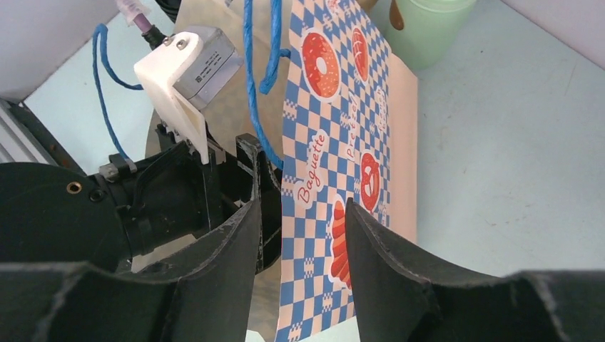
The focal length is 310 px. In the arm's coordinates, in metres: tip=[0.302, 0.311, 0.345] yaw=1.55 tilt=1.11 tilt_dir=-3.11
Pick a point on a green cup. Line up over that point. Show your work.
Green cup: pixel (434, 18)
Where the gripper would land: (323, 227)
Offset right in the image: about 0.149 m
Offset up in the image: about 0.260 m
Image right, in the arm's axes = (cos(yaw), sin(yaw)) = (cos(1.55), sin(1.55)) = (0.021, 1.000)
Image up, in the arm's axes = (-sin(yaw), cos(yaw)) = (-1.000, 0.021)
Move = offset right * image right + offset up * image up = 0.149 * (0.021, 1.000) + 0.260 * (-1.000, 0.021) = (-0.257, 0.154) m
Target = tip + move = (0.302, 0.311) + (-0.257, 0.154) = (0.045, 0.465) m
Distance to move = sqrt((-0.257)^2 + 0.154^2) = 0.300 m
Lined up to begin with (within 0.02 m)? 0.300 >= 0.02, so no
